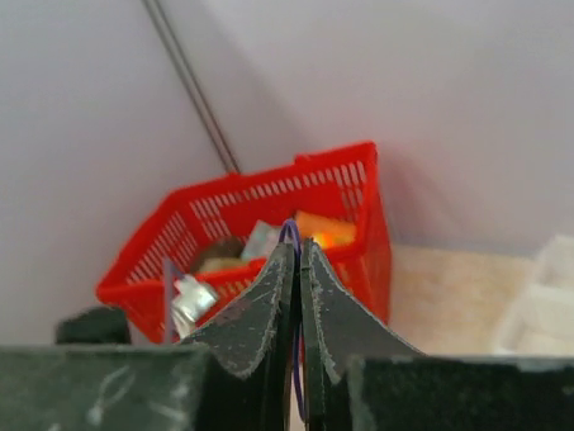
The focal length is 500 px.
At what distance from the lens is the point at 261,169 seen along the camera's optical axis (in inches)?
45.28

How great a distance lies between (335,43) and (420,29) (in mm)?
159

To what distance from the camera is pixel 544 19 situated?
0.618 metres

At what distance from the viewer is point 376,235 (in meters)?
0.798

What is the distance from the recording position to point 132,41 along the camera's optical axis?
990 mm

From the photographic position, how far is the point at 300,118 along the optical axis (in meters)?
0.985

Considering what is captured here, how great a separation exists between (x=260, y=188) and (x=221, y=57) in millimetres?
285

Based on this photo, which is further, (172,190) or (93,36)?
(172,190)

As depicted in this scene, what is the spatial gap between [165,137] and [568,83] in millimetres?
766

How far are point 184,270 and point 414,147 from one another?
0.504 metres

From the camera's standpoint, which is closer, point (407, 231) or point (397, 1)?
point (397, 1)

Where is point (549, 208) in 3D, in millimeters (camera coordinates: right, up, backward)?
(423, 11, -778)

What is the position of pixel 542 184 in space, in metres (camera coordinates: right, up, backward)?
(0.405, 0.049, -0.761)

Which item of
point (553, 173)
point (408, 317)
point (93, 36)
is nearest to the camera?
point (553, 173)

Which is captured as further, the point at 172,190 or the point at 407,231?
the point at 172,190

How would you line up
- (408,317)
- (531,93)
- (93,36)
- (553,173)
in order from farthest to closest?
(93,36), (408,317), (553,173), (531,93)

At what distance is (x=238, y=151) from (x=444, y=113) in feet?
1.717

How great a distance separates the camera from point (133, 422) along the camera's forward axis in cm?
3.2

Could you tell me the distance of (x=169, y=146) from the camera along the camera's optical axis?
1069 mm

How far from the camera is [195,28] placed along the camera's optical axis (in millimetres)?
1003

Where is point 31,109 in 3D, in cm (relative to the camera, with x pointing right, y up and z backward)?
(-43.9, 18.2, -85.8)

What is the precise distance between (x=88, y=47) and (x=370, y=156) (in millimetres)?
564

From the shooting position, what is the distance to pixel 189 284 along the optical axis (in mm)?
568
